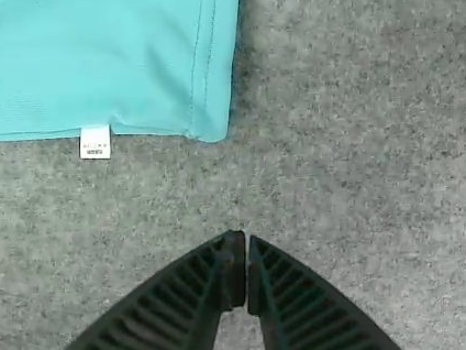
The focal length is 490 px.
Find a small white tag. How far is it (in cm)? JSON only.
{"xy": [95, 143], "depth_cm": 24.5}
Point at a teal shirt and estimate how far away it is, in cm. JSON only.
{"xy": [60, 33], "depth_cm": 22.9}
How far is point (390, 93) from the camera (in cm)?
25.3
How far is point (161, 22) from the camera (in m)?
0.228
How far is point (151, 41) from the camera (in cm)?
22.9
